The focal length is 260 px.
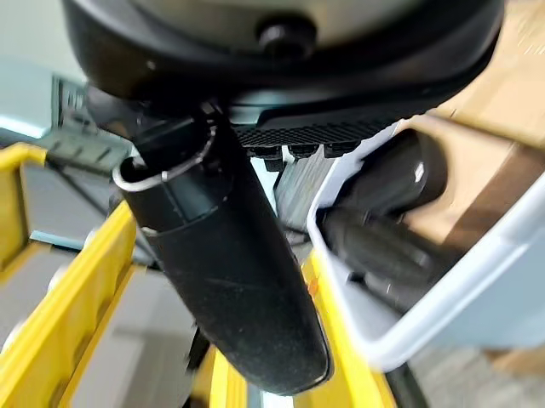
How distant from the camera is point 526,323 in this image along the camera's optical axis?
1.098 feet

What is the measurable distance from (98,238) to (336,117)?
0.785m

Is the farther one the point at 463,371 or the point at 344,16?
the point at 463,371

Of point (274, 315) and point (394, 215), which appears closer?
point (274, 315)

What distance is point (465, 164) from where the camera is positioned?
368 millimetres

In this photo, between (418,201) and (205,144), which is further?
(418,201)

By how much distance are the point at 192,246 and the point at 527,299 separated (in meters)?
0.414

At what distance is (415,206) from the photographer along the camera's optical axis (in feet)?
1.348

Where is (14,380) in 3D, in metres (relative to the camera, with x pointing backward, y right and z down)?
(-0.407, -0.423, 0.280)

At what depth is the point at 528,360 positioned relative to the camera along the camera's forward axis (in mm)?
404

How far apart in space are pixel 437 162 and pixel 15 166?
108.5 cm

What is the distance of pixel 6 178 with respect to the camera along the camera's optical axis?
0.742 m

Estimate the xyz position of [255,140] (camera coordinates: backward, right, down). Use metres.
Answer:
(-0.078, -0.005, -0.022)

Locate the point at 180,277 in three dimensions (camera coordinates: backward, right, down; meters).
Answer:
(-0.066, -0.023, 0.017)

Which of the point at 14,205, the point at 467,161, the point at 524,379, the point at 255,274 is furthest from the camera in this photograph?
the point at 14,205

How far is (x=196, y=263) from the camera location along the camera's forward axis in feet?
0.207

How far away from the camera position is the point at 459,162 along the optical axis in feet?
1.236

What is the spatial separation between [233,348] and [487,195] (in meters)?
0.394

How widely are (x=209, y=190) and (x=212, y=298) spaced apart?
0.030m

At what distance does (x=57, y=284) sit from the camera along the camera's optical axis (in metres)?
0.551

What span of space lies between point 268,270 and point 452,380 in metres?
0.839

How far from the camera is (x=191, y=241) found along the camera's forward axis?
6.0cm

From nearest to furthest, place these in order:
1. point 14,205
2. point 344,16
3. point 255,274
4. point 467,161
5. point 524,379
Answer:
point 344,16, point 255,274, point 467,161, point 524,379, point 14,205
